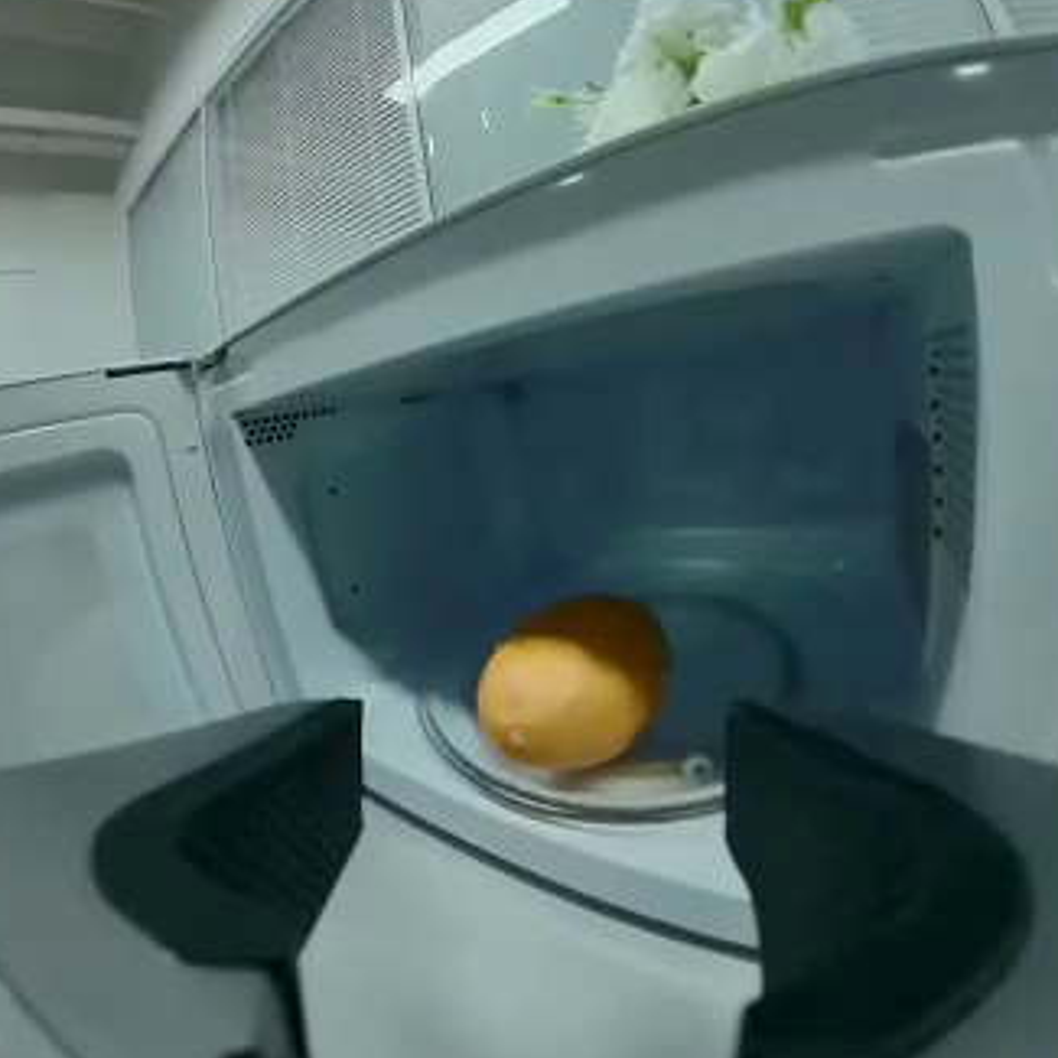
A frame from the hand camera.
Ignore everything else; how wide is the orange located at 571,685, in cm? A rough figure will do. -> around 7 cm
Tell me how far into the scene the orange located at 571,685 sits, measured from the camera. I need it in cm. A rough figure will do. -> around 17 cm
